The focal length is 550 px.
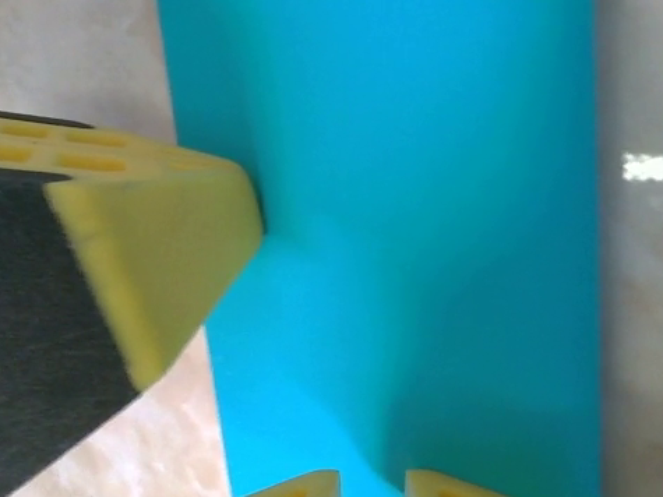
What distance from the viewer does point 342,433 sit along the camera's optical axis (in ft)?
0.345

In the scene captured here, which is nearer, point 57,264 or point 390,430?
point 57,264

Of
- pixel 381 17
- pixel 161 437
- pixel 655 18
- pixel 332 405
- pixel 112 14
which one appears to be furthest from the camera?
pixel 161 437

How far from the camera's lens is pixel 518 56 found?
0.233ft

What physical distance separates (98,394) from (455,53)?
66mm

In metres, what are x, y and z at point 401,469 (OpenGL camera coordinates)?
(0.013, -0.040, -0.097)

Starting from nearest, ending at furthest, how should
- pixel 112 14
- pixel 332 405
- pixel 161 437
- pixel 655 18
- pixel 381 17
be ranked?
pixel 655 18 < pixel 381 17 < pixel 332 405 < pixel 112 14 < pixel 161 437

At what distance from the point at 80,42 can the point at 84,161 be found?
67 millimetres

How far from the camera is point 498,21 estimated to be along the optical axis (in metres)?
0.072

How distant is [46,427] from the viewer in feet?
0.229

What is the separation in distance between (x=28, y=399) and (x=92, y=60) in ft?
0.319

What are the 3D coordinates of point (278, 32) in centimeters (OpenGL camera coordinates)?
(-0.9, 3.7, -9.8)

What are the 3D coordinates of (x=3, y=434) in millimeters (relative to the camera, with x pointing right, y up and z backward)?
(-40, -23, -67)

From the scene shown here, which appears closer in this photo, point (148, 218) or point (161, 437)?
point (148, 218)

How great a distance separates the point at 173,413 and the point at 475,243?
10.5 centimetres

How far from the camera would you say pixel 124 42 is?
0.129m

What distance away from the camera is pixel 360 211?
93 mm

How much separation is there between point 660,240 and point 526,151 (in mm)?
20

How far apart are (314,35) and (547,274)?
0.054m

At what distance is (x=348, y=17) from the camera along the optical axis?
88mm

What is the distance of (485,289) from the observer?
0.261ft

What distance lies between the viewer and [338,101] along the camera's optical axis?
0.092 metres

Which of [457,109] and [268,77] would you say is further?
[268,77]
